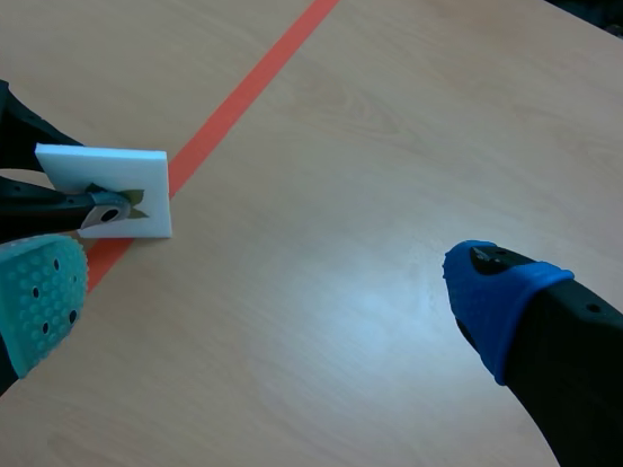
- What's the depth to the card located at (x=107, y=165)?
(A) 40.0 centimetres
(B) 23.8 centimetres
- B
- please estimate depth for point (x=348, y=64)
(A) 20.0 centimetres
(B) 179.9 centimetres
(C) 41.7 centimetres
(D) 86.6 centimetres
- C
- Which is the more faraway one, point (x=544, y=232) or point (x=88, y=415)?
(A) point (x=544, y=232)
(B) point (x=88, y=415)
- A
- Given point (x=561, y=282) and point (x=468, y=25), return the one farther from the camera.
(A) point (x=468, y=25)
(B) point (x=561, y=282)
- A
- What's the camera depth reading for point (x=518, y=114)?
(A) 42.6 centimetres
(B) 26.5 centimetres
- A
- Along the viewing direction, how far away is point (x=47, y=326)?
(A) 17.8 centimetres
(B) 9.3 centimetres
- B
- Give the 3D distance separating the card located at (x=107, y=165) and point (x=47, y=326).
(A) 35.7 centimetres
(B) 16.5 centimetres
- B
